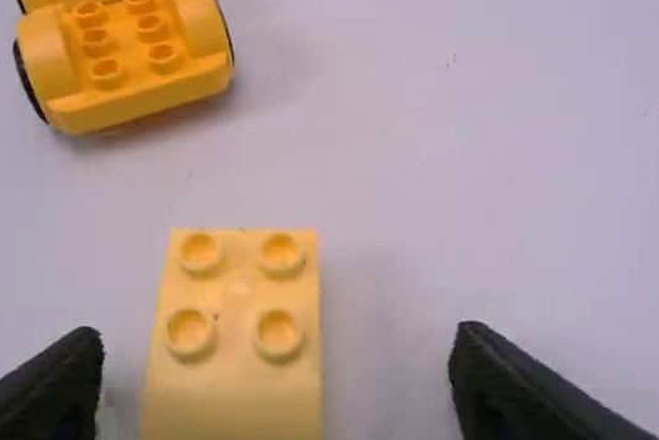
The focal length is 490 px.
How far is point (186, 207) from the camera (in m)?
0.136
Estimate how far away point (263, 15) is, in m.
0.192
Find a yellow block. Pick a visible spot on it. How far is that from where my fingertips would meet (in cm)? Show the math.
Where the fingertips would meet: at (280, 352), depth ≈ 9.5 cm
Yellow block: at (232, 395), depth ≈ 8.4 cm
Forward = object depth − fingertip depth = 8.4 − 9.5 = -1.1 cm
Right of the fingertips ≈ -0.8 cm
Down from the fingertips ≈ 0.3 cm
Straight-line distance = √(forward² + right² + down²) = √((-1.1)² + (-0.8)² + 0.3²) = 1.4 cm
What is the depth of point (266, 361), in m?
0.087
